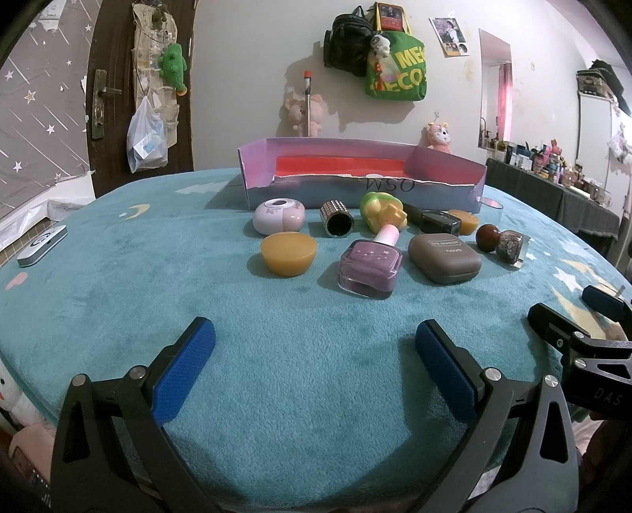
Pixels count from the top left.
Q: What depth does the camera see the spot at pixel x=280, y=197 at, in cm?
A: The spot at pixel x=280, y=197 has a depth from the camera of 24.8 centimeters.
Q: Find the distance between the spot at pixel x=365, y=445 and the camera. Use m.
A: The camera sees the spot at pixel x=365, y=445 at a depth of 0.065 meters.
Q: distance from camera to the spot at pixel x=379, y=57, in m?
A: The range from the camera to the spot at pixel x=379, y=57 is 0.828 meters.
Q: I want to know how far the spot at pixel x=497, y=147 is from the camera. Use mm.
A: The camera sees the spot at pixel x=497, y=147 at a depth of 1120 millimeters.
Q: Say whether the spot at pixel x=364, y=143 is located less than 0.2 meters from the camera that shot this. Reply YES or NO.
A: NO
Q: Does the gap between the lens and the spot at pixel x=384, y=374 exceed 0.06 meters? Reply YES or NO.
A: YES
